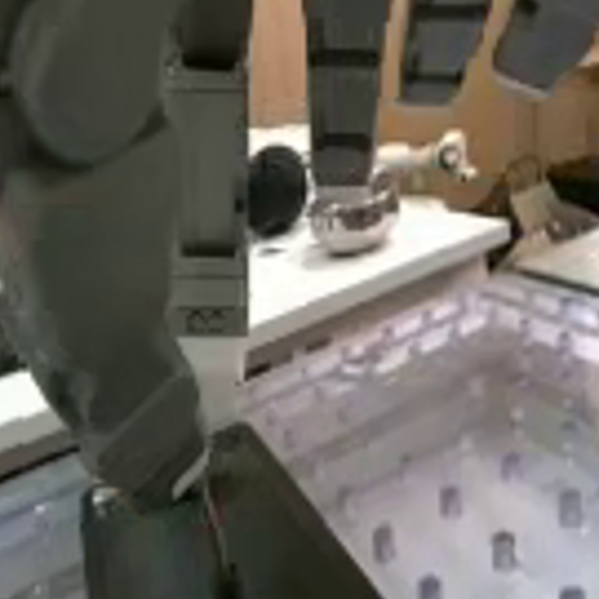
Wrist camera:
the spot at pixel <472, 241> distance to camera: 28 in
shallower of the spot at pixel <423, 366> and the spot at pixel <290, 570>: the spot at pixel <290, 570>
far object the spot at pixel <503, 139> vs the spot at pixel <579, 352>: the spot at pixel <503, 139>
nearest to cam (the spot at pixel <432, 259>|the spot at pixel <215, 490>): the spot at pixel <215, 490>
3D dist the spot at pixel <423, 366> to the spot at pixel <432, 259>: 16 in
